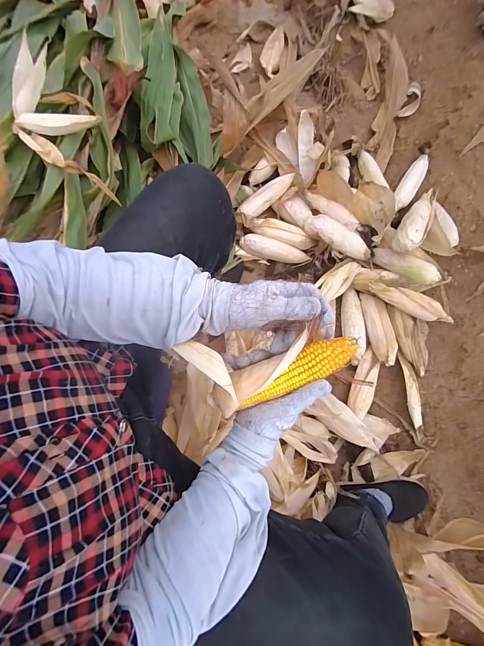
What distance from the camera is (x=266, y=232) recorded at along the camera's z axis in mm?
887

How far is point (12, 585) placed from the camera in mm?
176

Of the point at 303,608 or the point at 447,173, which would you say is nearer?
the point at 303,608

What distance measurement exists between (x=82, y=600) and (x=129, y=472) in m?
0.097

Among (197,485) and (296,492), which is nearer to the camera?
(197,485)

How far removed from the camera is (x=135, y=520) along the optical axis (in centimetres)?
28.4

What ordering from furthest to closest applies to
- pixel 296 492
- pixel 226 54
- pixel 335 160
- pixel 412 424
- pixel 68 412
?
pixel 226 54 → pixel 335 160 → pixel 412 424 → pixel 296 492 → pixel 68 412

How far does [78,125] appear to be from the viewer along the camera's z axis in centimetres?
65.8

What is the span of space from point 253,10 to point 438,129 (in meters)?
0.772

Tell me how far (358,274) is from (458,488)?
23.23 inches

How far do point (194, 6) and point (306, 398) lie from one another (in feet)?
4.098

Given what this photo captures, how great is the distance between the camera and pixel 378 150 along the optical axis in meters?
0.972

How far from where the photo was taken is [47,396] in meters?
0.257

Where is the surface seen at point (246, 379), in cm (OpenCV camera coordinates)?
(0.6, 7.6, 41.6)

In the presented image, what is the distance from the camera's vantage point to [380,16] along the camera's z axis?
1.026 metres

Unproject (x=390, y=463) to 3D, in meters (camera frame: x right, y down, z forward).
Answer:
(0.381, 0.359, 0.787)

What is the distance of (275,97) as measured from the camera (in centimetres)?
84.3

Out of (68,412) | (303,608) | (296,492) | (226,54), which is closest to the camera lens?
(68,412)

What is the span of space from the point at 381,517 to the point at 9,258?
0.757 metres

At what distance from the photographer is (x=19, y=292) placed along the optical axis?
0.992 feet

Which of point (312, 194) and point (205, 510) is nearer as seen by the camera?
point (205, 510)

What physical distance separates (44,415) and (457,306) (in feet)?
3.048

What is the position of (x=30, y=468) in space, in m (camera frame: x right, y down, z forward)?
(-0.150, 0.103, 0.217)
